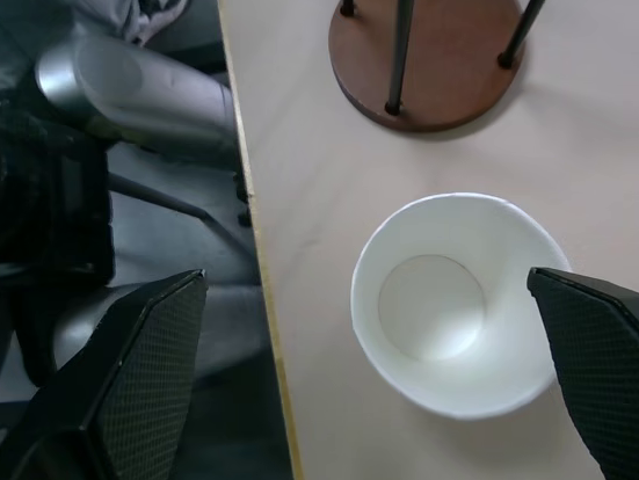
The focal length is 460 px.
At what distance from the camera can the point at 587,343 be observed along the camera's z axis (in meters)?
0.081

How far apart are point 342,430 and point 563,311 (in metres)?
0.161

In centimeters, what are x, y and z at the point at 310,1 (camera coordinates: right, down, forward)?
(-0.5, -13.9, 26.5)

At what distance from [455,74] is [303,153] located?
0.092m

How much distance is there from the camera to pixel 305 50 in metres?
0.261

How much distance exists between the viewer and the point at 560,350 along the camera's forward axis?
0.303 feet

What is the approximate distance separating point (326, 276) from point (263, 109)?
0.101 meters

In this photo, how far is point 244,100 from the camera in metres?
0.260

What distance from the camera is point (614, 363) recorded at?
73 mm

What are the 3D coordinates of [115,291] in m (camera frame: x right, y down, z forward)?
(-0.162, 0.041, 0.362)

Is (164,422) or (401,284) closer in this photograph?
(164,422)

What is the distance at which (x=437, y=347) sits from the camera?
224 mm

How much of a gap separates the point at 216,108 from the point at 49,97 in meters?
0.151

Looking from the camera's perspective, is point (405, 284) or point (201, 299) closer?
point (201, 299)

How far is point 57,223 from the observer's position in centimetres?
33.5

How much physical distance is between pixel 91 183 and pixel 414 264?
0.903 feet

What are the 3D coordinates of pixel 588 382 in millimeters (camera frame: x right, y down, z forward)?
(48, 25, 81)

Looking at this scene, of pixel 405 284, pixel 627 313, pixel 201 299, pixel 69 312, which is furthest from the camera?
pixel 69 312

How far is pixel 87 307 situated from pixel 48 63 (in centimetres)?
20.3

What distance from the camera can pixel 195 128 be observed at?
1.480 feet

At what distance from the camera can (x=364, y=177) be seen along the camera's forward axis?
246 millimetres

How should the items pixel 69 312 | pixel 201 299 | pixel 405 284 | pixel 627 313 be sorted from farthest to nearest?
pixel 69 312, pixel 405 284, pixel 201 299, pixel 627 313

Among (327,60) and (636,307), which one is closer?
(636,307)
